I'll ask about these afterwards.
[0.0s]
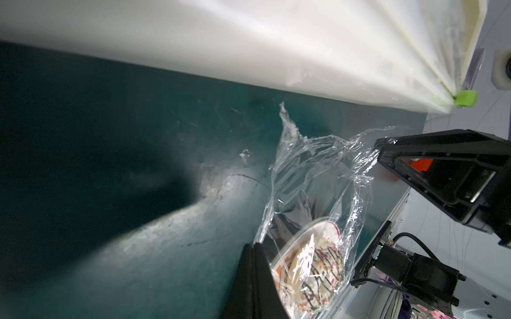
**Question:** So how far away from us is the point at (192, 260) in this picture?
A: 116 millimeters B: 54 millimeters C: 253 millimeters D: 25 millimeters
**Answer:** A

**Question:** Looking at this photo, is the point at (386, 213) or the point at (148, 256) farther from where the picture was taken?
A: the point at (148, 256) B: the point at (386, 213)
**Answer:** B

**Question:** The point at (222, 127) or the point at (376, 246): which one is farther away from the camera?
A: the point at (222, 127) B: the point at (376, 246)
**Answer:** B

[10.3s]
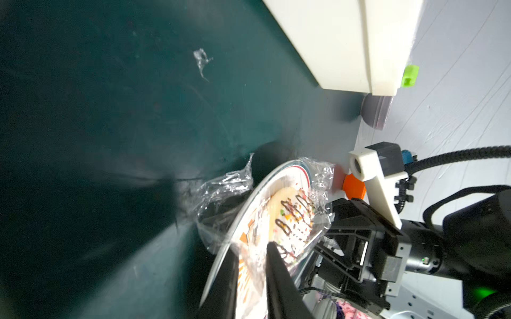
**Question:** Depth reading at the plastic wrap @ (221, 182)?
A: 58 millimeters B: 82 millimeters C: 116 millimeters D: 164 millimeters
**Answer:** C

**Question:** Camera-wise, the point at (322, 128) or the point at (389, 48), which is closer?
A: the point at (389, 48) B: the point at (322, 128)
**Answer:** A

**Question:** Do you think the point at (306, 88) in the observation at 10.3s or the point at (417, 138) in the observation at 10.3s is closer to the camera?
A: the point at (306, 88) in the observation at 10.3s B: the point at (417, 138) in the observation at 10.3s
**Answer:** A

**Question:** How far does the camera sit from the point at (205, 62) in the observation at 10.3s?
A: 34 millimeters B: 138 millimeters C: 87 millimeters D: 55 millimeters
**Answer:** C

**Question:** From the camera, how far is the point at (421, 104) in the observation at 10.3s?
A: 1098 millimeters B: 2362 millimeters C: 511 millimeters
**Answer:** C

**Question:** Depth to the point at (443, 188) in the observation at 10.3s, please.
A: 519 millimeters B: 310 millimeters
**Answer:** A

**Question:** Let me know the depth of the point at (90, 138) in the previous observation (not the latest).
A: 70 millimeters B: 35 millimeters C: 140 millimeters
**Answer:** A

